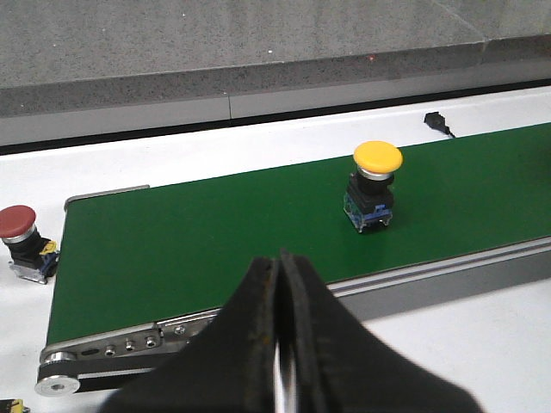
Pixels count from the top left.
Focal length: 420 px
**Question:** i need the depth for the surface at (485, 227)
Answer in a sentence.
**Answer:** Along the camera's viewing axis, the surface at (485, 227) is 37.5 cm out.

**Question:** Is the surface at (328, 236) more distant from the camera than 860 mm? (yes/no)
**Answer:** No.

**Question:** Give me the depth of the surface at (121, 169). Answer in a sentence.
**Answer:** The distance between the lens and the surface at (121, 169) is 54.2 cm.

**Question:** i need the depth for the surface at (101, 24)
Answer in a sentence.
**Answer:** From the lens, the surface at (101, 24) is about 63.8 cm away.

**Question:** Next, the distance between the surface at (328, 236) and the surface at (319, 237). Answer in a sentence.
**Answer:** Measured in 3D, the distance from the surface at (328, 236) to the surface at (319, 237) is 0.8 cm.

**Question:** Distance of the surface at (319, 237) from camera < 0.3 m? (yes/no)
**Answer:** No.

